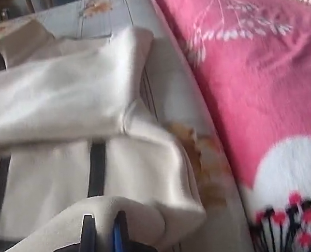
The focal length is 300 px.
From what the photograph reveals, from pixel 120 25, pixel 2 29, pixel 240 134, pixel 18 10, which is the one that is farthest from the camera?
pixel 18 10

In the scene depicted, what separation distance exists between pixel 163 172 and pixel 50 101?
0.175m

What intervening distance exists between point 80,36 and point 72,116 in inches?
11.12

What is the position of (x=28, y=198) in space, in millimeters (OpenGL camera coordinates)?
(-126, -72, -270)

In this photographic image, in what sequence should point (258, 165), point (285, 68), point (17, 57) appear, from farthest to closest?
point (17, 57), point (285, 68), point (258, 165)

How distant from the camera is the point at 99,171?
11.32 inches

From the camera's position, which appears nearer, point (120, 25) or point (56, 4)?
point (120, 25)

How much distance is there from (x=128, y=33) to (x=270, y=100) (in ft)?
0.729

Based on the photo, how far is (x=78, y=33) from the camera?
1.809 ft

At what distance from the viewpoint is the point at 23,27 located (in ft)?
1.548

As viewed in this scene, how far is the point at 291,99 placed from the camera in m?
0.295

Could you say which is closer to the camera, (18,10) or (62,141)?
(62,141)

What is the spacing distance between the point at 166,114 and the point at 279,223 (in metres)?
0.168

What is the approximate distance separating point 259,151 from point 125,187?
12.9 centimetres

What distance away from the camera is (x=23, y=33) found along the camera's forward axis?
468 mm

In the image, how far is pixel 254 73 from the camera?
1.112ft

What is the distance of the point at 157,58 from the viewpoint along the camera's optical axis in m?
0.416

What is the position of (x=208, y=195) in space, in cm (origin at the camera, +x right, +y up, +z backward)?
(4.6, -5.8, -24.6)

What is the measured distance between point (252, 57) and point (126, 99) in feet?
0.569

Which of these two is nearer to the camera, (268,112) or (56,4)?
(268,112)

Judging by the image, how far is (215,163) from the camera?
27.4 centimetres

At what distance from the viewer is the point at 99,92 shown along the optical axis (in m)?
0.354

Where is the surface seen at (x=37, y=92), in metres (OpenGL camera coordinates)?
(-0.156, 0.048, -0.373)
